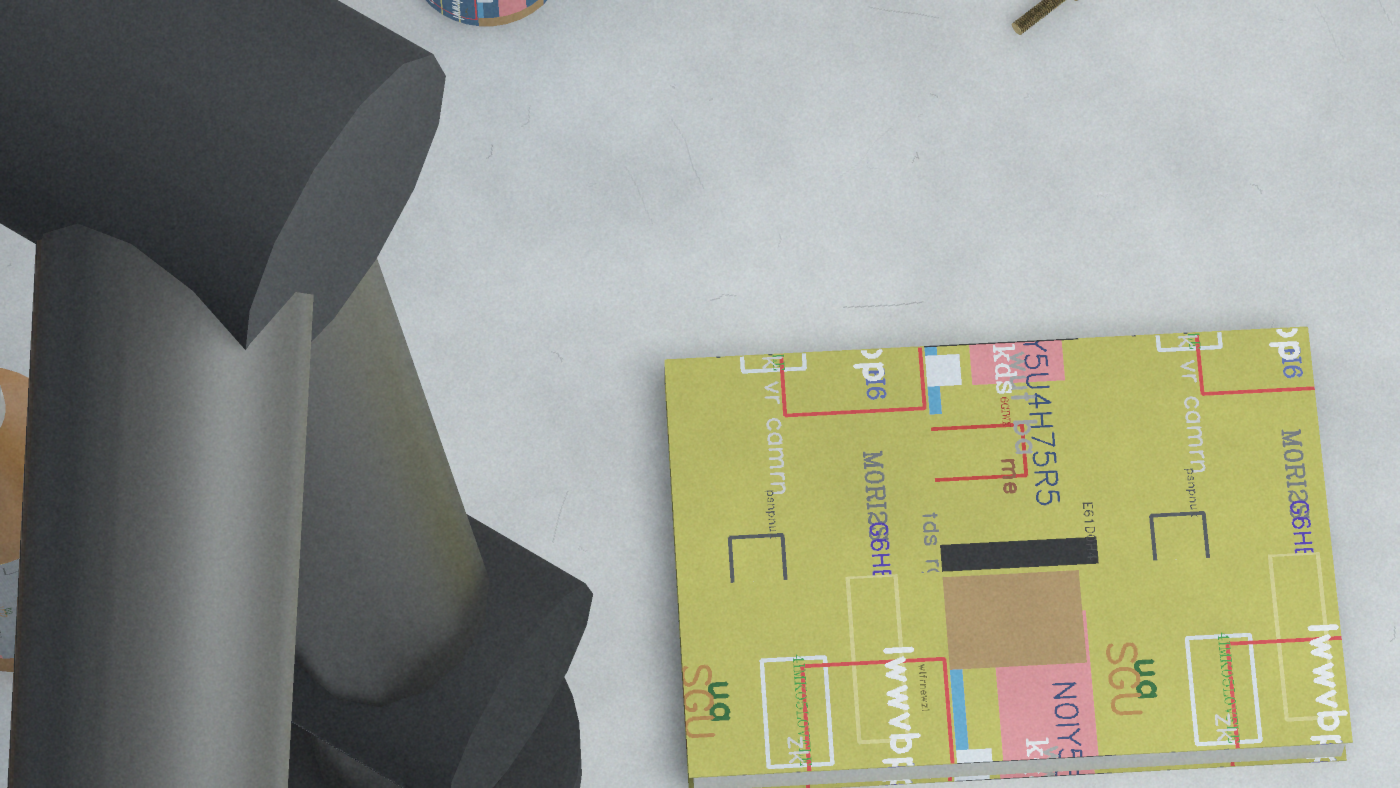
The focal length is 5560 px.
Query: Tell me the distance from the camera to the book seen at <1004, 561>.
Result: about 2.07 m
Query: Camera distance of the point at <410, 135>?
Result: about 1.43 m
Query: the depth at the point at <0, 778>?
Result: about 2.05 m
